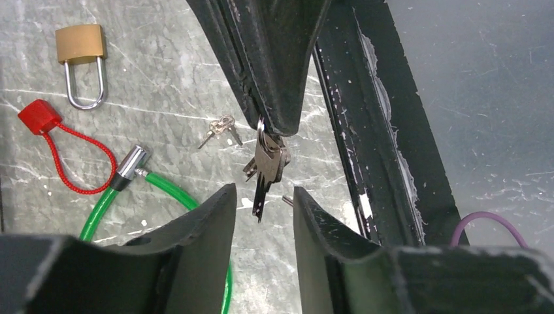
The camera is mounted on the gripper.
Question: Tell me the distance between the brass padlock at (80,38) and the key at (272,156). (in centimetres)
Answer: Around 39.2 cm.

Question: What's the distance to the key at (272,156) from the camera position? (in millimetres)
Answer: Estimated at 104 mm.

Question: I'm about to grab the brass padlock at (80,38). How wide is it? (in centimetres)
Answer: I'd estimate 5.1 cm.

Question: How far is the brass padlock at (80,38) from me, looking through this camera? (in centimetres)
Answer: Maybe 36.0 cm.

